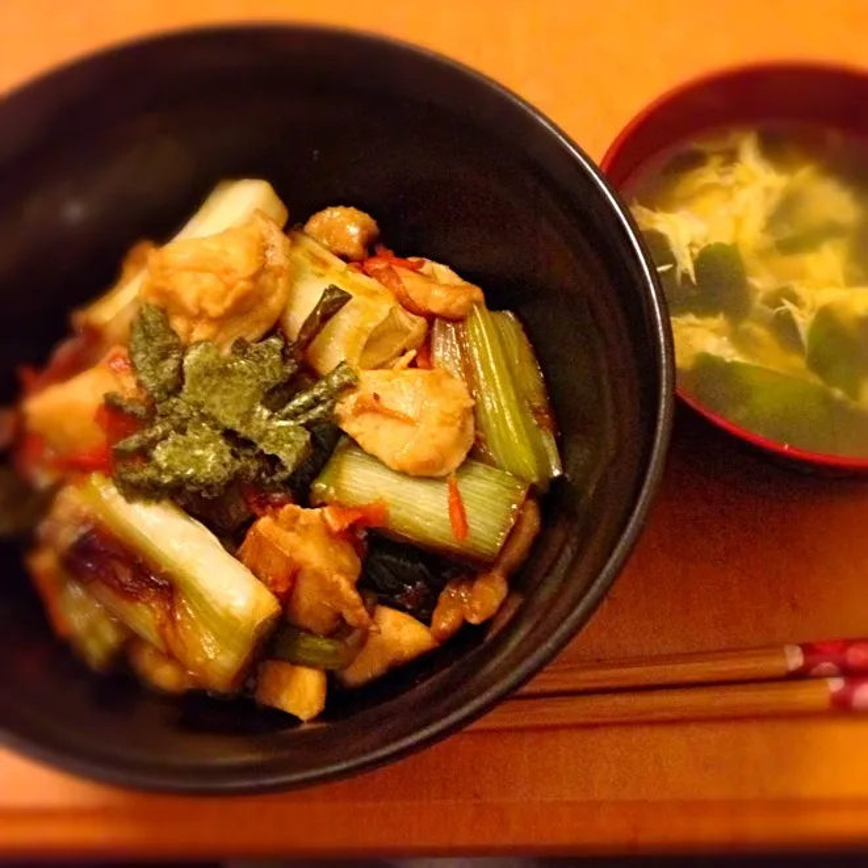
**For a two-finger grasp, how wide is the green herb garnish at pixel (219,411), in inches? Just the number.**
1.7

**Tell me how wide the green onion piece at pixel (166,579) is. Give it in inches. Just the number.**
1.0

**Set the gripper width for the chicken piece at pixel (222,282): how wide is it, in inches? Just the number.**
1.3

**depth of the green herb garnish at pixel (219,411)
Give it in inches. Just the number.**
13.2

